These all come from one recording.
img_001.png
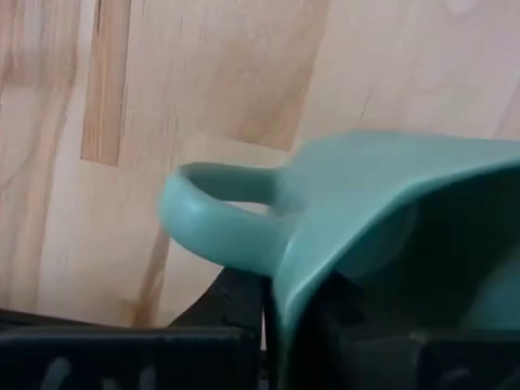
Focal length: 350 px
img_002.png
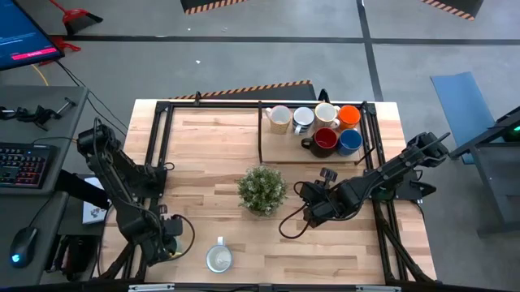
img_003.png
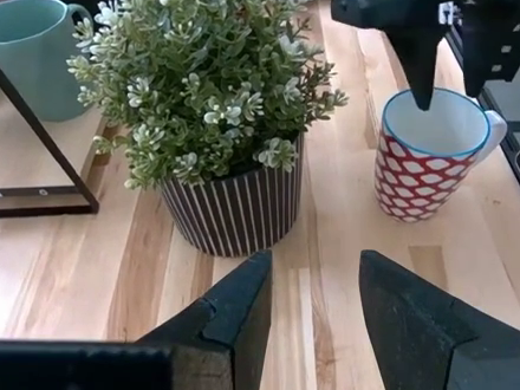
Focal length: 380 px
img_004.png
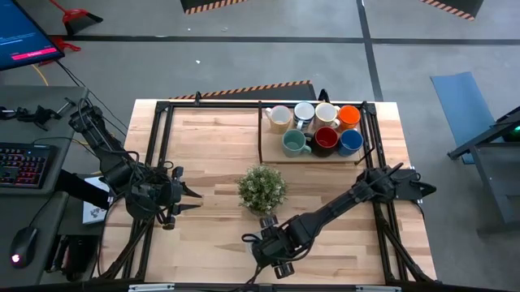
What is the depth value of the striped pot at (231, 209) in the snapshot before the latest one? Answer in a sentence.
The photo places the striped pot at (231, 209) in the snapshot before the latest one at a depth of 29.7cm.

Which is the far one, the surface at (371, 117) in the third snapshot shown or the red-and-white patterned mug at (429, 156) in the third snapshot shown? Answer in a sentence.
Of the surface at (371, 117) in the third snapshot shown and the red-and-white patterned mug at (429, 156) in the third snapshot shown, the camera is farther from the surface at (371, 117) in the third snapshot shown.

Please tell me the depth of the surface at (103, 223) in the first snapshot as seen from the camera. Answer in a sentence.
Measured from the camera, the surface at (103, 223) in the first snapshot is 15.8cm away.

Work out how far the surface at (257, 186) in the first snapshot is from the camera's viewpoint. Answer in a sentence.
By my estimate, the surface at (257, 186) in the first snapshot is 13.8cm from the camera.

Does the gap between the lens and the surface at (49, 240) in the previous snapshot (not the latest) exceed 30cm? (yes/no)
yes

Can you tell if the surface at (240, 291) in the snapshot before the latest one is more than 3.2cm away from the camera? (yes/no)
yes

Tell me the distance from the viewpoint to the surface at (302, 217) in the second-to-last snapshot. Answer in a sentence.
The depth at the surface at (302, 217) in the second-to-last snapshot is 38.3cm.

